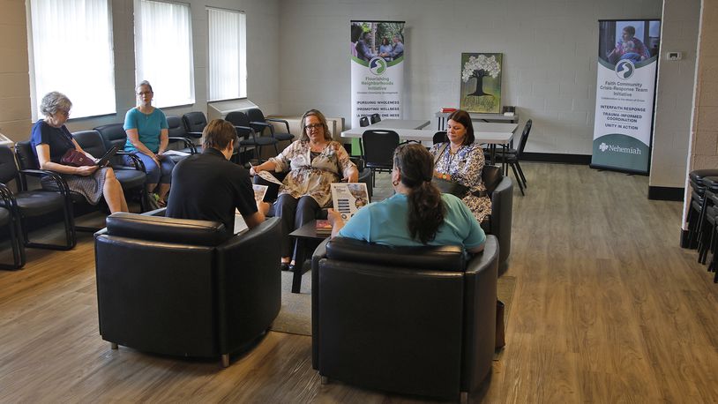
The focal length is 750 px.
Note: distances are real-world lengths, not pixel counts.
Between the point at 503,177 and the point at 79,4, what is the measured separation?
4.46 m

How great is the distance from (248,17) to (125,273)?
25.8 feet

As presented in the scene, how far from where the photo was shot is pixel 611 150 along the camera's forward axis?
33.0 feet

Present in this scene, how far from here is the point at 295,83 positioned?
39.4 ft

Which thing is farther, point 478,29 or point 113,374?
point 478,29

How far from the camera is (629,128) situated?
32.0ft

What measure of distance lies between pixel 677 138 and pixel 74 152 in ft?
19.8

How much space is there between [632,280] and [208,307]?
3.13 metres

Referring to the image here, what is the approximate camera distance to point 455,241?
326 cm

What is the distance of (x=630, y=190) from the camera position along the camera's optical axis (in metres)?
8.80

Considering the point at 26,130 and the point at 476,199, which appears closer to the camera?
the point at 476,199

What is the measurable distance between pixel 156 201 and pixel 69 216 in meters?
1.21

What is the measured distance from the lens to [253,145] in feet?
32.0

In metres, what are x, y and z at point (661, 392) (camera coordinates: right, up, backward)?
(1.40, -0.88, -3.46)

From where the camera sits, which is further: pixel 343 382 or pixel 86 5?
pixel 86 5

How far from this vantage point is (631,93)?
9688 millimetres

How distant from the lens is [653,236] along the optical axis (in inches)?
258

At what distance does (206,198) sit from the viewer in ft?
12.2

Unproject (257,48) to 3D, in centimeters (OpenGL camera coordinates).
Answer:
(-152, 230, -1120)

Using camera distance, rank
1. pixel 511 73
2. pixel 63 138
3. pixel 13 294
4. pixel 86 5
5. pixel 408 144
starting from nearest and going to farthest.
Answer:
1. pixel 408 144
2. pixel 13 294
3. pixel 63 138
4. pixel 86 5
5. pixel 511 73

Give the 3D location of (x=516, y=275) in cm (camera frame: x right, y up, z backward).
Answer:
(112, -52, -533)

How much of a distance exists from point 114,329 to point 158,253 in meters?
0.54

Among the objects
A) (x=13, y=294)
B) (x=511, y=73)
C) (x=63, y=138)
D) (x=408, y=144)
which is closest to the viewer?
(x=408, y=144)
